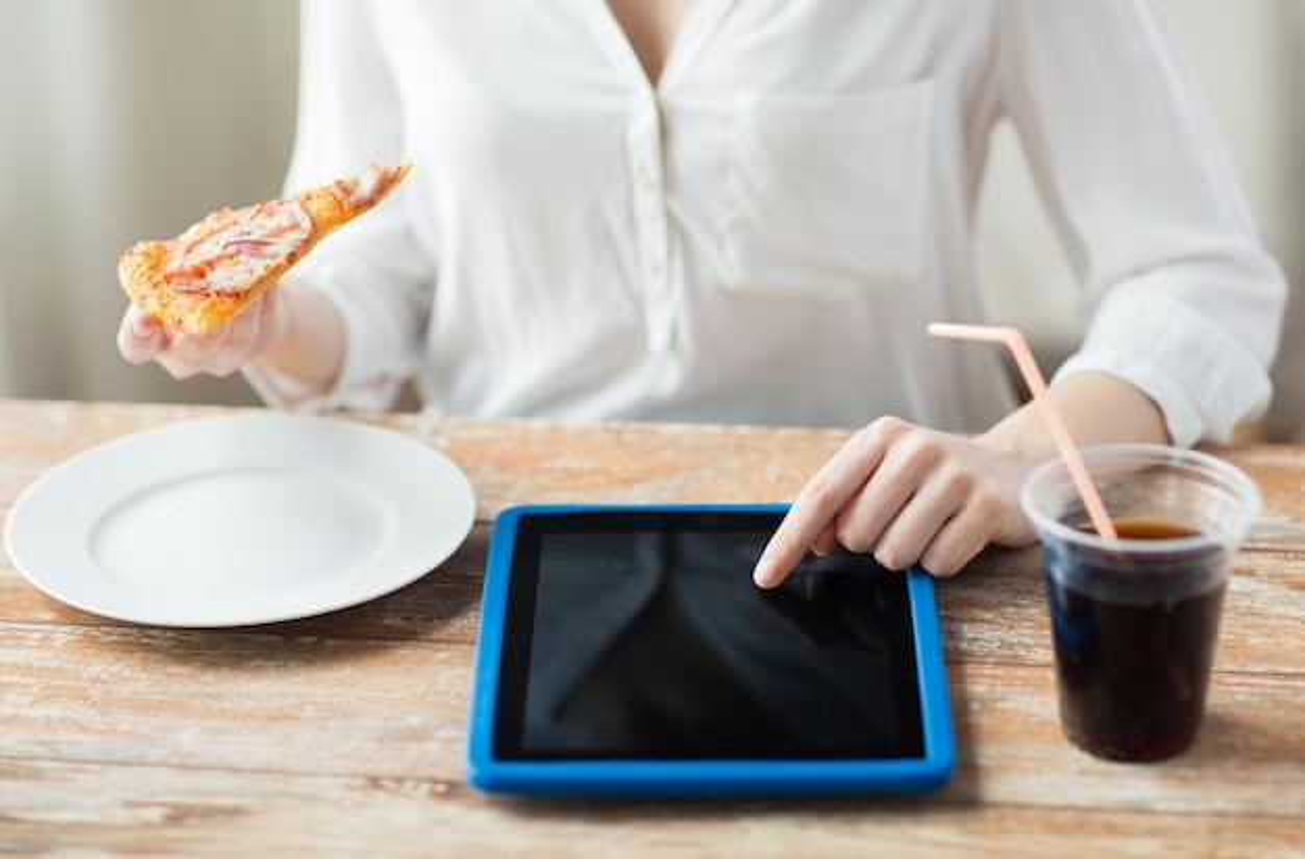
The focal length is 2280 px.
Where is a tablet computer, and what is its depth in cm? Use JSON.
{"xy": [697, 664], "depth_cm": 97.9}
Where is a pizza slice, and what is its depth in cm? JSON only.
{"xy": [242, 251], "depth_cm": 112.4}
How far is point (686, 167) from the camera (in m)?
1.314
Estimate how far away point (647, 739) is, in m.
0.932
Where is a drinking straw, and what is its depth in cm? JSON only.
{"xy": [1047, 411], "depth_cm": 92.5}
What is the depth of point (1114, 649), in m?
0.897
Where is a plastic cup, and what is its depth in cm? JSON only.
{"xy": [1137, 591], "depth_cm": 88.4}
